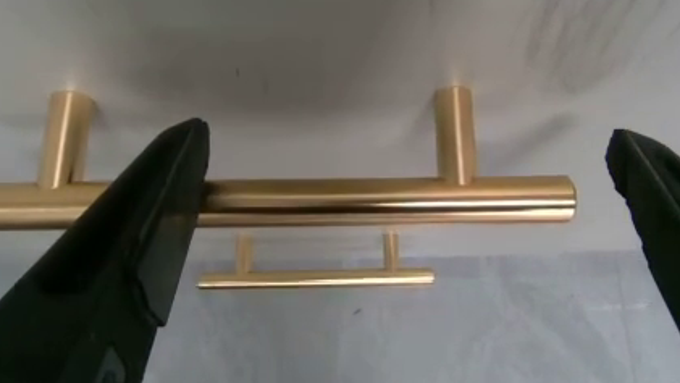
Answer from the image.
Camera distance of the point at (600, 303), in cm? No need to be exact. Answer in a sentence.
The z-distance from the camera to the point at (600, 303) is 54 cm.
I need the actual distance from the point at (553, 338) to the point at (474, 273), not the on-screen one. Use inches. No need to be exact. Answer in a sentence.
From the point at (553, 338) to the point at (474, 273) it is 4 in.
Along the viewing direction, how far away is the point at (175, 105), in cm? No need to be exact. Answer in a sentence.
The estimated depth of the point at (175, 105) from the camera is 15 cm.
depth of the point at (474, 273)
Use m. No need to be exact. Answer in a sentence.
Measured from the camera, the point at (474, 273) is 0.55 m away.
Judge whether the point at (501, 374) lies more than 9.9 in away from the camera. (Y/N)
Y
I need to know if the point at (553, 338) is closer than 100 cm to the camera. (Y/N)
Y
